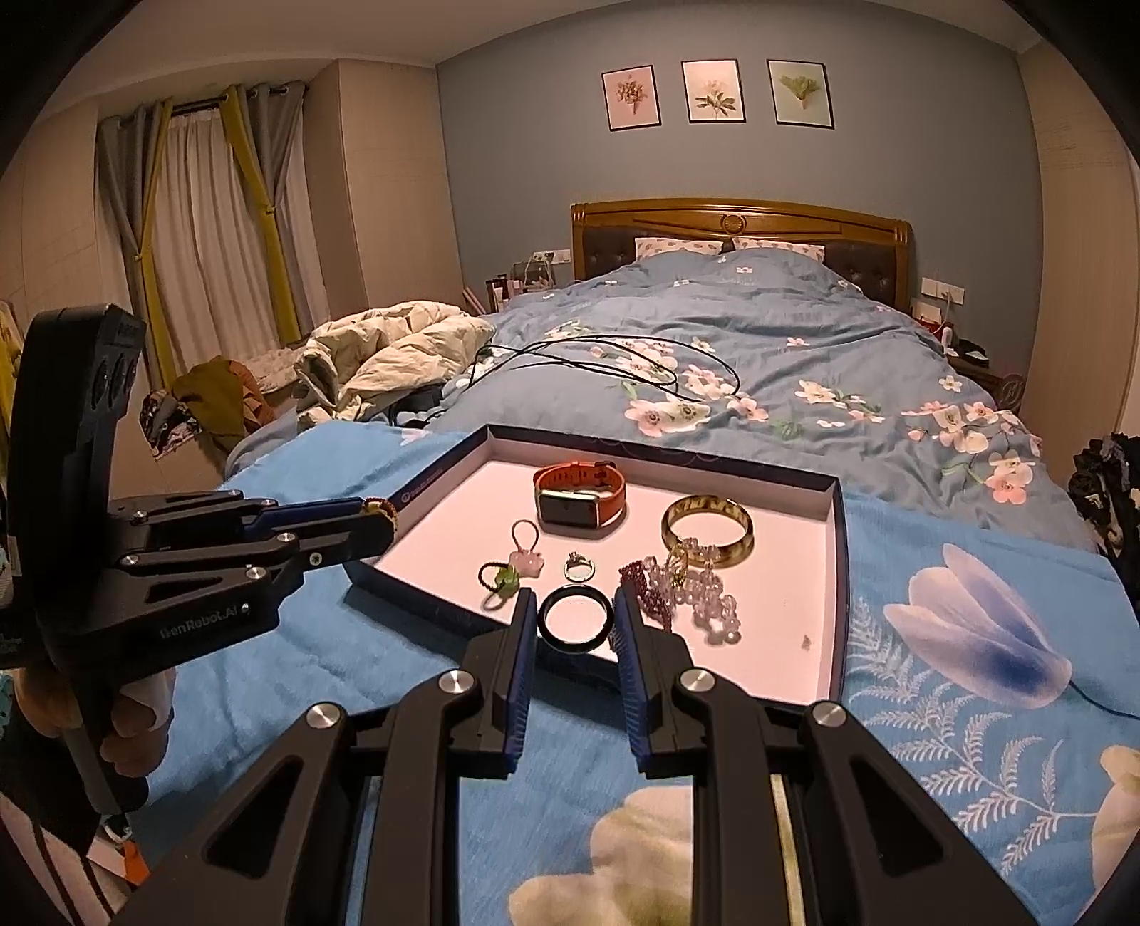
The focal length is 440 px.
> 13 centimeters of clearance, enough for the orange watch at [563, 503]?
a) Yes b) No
a
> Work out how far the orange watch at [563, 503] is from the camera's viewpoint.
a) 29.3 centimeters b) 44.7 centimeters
a
